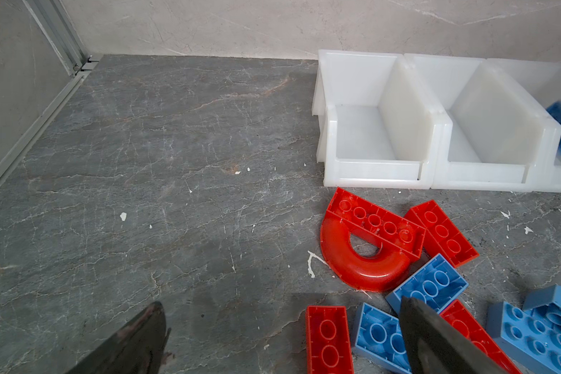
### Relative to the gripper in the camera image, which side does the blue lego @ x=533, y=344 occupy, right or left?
right

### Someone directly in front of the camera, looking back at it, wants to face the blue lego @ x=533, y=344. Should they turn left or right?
left

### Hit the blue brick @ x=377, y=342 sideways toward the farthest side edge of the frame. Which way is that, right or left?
left

